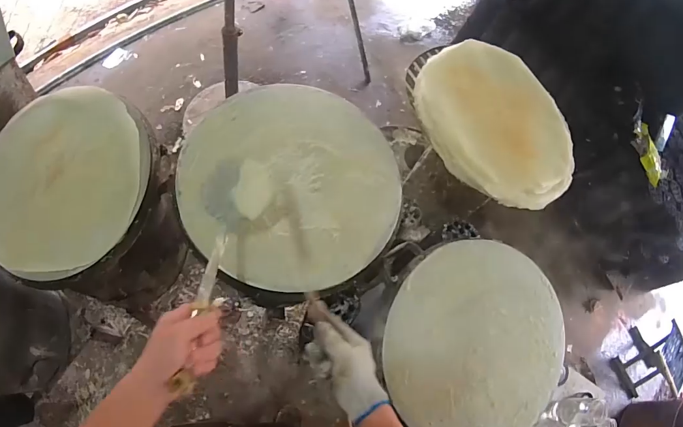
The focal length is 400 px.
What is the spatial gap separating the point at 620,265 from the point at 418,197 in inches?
52.99

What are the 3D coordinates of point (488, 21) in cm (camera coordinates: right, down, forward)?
(62.7, -80.8, 147.5)

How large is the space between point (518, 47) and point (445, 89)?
92.0 cm

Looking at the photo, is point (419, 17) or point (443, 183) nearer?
point (443, 183)

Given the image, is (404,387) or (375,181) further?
(375,181)

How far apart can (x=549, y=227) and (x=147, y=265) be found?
1.651 m

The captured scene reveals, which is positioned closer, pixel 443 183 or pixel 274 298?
pixel 274 298

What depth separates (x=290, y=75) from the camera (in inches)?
72.05

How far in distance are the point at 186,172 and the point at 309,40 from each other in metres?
1.518

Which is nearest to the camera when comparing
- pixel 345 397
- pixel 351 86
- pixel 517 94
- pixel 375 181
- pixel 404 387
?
pixel 345 397

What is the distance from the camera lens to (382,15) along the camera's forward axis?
2.109 metres

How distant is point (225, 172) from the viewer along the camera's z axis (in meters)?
0.571

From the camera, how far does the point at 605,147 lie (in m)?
1.368

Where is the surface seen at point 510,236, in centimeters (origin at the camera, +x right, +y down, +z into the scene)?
(78.7, 10.8, 174.4)

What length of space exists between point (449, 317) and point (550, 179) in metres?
0.382

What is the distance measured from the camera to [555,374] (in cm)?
68.5

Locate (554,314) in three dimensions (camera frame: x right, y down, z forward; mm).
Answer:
(434, 203, 713)

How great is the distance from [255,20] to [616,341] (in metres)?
2.583

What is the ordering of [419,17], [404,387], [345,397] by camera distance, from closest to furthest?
[345,397], [404,387], [419,17]

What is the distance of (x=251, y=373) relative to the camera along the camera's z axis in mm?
1287

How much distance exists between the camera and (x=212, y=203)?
1.840ft

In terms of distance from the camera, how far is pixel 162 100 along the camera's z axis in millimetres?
1583

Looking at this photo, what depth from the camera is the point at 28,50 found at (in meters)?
1.605
